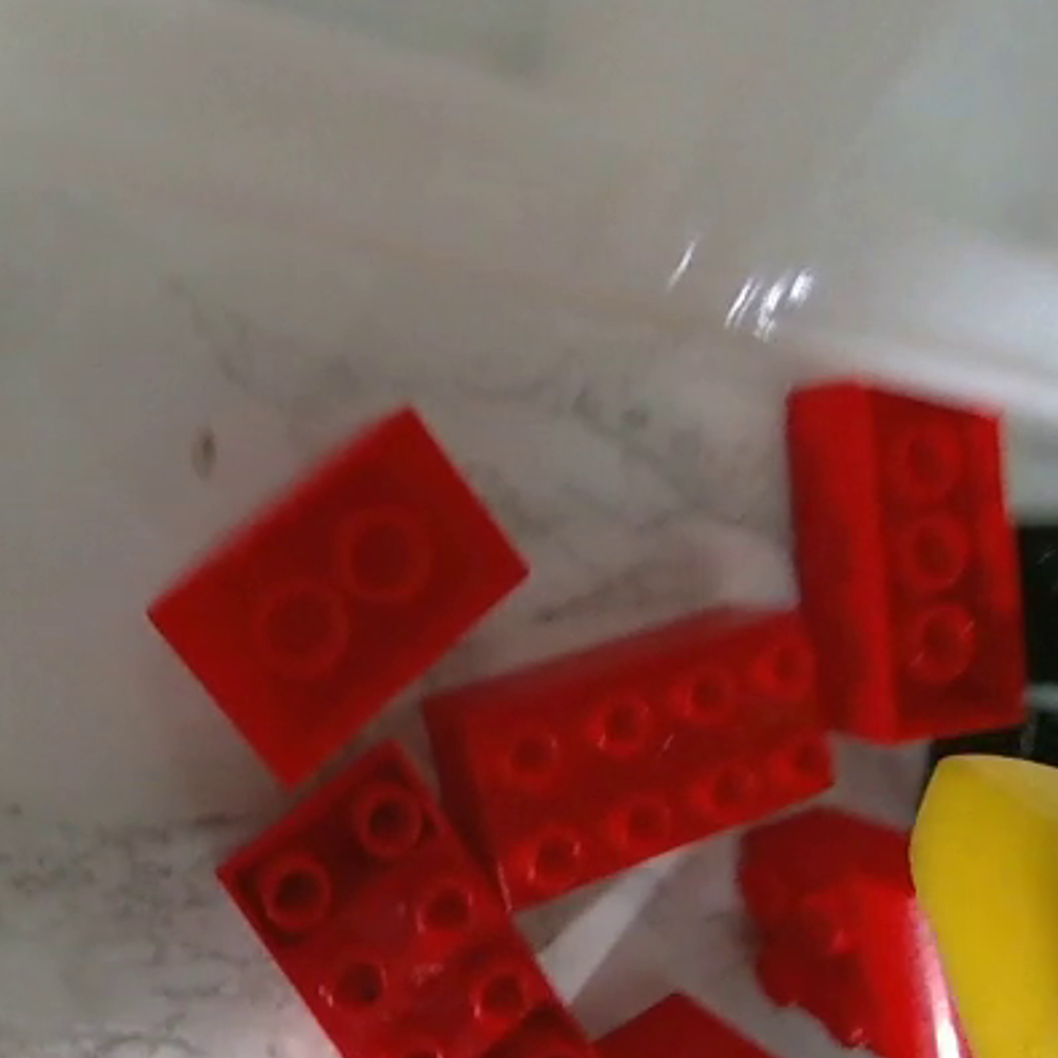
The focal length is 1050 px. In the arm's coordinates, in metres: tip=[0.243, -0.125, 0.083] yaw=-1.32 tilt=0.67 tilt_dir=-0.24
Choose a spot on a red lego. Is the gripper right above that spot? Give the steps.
Red lego: at (376, 561)
Where the gripper would land: (256, 714)
Offset right in the image ≈ 0.018 m
Offset up in the image ≈ 0.021 m
Image right, in the arm's axes = (cos(yaw), sin(yaw)) = (cos(-1.32), sin(-1.32)) = (0.248, -0.969)
Image up, in the arm's axes = (-sin(yaw), cos(yaw)) = (0.969, 0.248)
Move = offset right × image right + offset up × image up = 0.018 × (0.248, -0.969) + 0.021 × (0.969, 0.248) = (0.025, -0.012) m
Goal = tip + move = (0.243, -0.125) + (0.025, -0.012) = (0.268, -0.137) m
Length of the move = √(0.025² + (-0.012)²) = 0.028 m
Lined up (within 0.02 m)? 0.028 ≥ 0.02, so no
